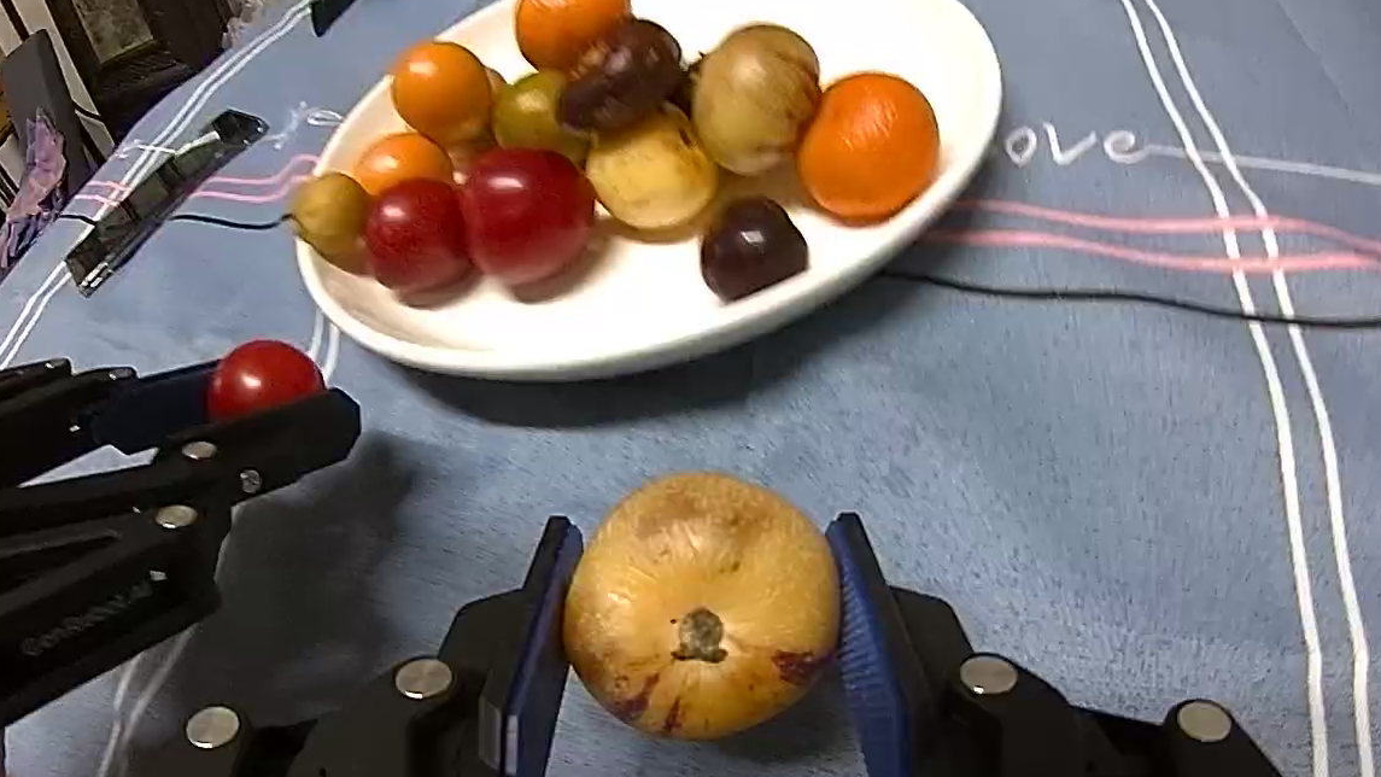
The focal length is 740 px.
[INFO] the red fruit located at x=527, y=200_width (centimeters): 3.8
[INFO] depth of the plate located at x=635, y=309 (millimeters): 213
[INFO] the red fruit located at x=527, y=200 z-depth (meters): 0.202
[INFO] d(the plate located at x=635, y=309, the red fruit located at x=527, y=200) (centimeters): 4.4
